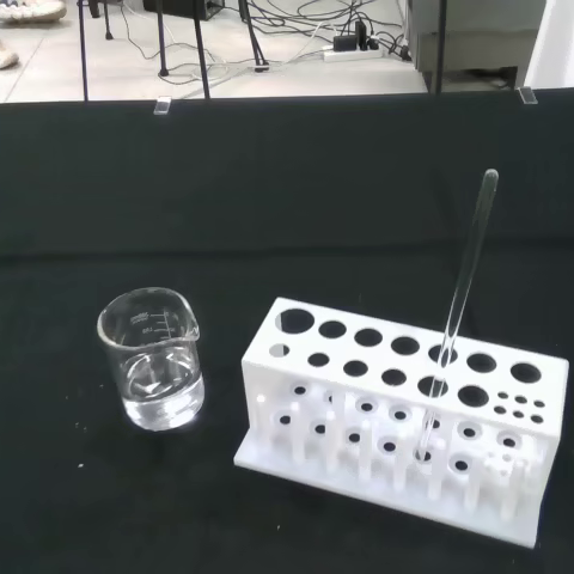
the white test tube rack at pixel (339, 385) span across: 13.4cm
